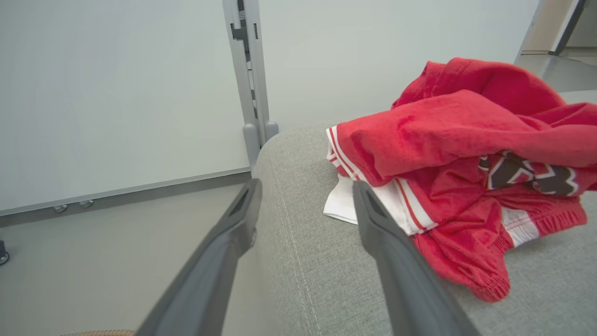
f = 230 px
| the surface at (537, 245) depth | 7.5 inches |
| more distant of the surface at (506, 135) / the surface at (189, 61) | the surface at (189, 61) |
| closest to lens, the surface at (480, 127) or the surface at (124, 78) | the surface at (480, 127) |
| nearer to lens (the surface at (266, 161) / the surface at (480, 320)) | the surface at (480, 320) |
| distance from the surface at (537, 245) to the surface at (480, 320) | 3.8 inches |
